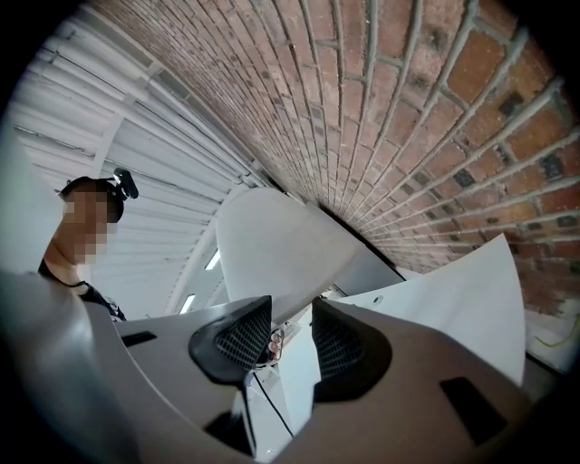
camera depth of the surface at (415, 203): 36 centimeters.
measured depth of the surface at (352, 217): 111 centimeters.
the surface at (183, 201) camera range: 182 centimeters.
distance the surface at (230, 166) to the surface at (382, 267): 216 centimeters.
line length the surface at (207, 285) to the surface at (173, 201): 303 centimeters.
closer to camera (the surface at (382, 267) vs the surface at (173, 201)): The surface at (382, 267).
estimated depth of the surface at (230, 166): 163 centimeters.
